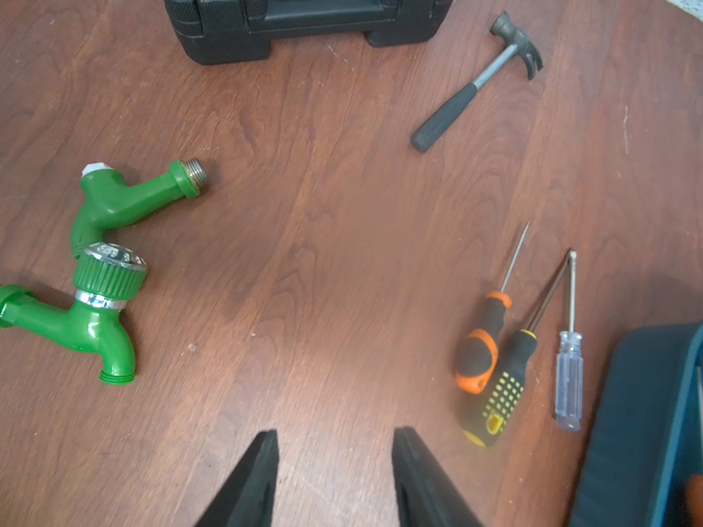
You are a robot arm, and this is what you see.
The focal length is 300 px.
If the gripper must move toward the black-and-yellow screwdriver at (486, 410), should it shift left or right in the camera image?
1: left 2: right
2

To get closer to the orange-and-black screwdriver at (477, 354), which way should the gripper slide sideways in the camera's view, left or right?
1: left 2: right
2

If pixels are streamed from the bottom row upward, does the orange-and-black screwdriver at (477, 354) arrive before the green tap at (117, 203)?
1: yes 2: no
1

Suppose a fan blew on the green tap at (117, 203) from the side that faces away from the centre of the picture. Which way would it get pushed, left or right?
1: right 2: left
1

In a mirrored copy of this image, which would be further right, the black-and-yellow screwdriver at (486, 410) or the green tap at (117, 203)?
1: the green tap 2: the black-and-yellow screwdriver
1

